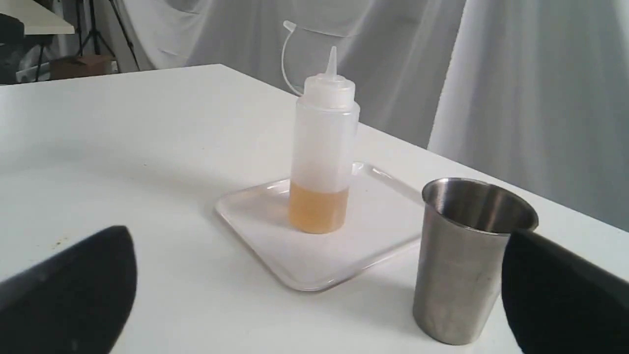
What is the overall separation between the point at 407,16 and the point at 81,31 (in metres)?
2.56

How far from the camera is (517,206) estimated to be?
0.36 m

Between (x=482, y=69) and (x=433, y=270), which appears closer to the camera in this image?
(x=433, y=270)

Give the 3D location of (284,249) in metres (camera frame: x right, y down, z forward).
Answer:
(-0.034, 0.088, 0.471)

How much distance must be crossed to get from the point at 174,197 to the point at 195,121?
27.5 centimetres

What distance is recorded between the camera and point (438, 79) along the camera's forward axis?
4.558 ft

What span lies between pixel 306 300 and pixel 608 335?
0.35 m

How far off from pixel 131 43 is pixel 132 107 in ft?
7.48

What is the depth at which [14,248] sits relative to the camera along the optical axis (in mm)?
416

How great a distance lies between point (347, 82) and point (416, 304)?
22.6 cm

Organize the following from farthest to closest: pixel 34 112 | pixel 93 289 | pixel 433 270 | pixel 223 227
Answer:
pixel 34 112 > pixel 223 227 > pixel 433 270 > pixel 93 289

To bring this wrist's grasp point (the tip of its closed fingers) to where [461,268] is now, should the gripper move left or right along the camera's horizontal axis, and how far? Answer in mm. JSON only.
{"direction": "right", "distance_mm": 104}

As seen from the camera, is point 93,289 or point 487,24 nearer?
point 93,289

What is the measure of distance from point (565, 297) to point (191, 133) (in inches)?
27.19

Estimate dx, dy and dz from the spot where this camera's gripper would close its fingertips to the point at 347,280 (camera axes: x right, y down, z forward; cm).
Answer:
(2.9, 8.5, 31.7)

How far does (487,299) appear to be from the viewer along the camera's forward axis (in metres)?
0.34

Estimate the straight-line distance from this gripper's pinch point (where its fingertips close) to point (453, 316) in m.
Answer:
0.27

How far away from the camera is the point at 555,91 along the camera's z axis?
44.25 inches

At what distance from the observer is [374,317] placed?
39.6 centimetres

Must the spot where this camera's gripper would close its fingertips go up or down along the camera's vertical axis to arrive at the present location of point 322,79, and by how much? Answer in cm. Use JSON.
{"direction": "up", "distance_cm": 11.6}

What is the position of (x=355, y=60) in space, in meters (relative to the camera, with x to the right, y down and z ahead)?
(0.144, -0.395, 1.624)

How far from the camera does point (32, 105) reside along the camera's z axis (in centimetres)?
73.0

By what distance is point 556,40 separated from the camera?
110.6cm

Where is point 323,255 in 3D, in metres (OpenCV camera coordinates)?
(0.007, 0.094, 0.467)

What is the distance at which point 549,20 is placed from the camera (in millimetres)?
1114

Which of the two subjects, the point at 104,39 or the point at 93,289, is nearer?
the point at 93,289

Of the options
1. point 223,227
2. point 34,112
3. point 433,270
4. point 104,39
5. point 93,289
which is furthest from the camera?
point 104,39
